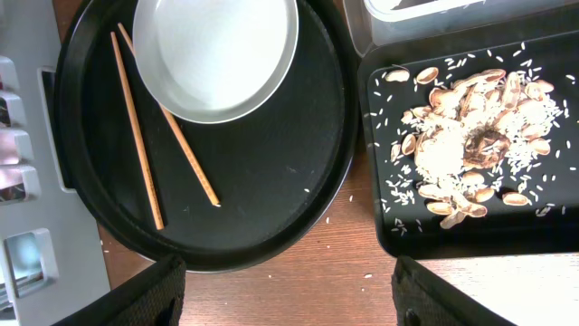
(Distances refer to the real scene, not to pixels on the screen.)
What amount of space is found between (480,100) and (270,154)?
0.205 metres

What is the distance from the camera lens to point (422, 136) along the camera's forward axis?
27.8cm

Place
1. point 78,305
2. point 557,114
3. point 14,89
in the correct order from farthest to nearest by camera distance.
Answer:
point 78,305, point 14,89, point 557,114

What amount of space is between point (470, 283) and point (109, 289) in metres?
0.428

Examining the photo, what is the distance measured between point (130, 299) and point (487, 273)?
32.0 centimetres

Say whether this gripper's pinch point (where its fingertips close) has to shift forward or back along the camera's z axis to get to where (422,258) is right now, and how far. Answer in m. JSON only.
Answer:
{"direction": "forward", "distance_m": 0.160}

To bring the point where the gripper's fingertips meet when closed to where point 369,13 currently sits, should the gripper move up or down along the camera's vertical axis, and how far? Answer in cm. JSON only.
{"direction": "up", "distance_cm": 14.0}

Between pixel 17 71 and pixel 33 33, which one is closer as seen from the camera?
pixel 17 71

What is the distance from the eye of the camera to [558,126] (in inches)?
10.04

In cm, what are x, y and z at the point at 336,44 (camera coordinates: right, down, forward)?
(4.9, -11.6, 28.8)

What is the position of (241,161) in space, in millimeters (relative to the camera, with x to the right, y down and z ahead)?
(-51, -1, 326)

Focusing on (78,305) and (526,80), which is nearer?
(526,80)

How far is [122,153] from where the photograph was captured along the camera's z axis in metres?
0.361

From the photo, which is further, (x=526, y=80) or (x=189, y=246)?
(x=189, y=246)

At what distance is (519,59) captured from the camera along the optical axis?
259 mm

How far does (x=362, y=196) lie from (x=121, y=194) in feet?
0.956

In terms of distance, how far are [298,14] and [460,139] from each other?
0.649 ft

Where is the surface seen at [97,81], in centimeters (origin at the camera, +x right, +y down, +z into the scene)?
(-23.7, -10.1, 36.3)

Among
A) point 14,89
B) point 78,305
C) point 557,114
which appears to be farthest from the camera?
point 78,305

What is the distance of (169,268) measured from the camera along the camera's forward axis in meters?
0.084

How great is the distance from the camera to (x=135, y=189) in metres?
0.360

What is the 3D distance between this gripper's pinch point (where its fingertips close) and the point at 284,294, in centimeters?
26.0

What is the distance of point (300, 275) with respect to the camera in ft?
1.058

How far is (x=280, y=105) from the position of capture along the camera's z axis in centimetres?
31.1

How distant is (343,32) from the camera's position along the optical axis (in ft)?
0.913

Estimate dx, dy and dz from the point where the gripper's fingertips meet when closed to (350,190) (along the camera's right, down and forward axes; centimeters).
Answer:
(6.6, -0.6, 20.8)

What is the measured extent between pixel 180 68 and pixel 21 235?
24.5 cm
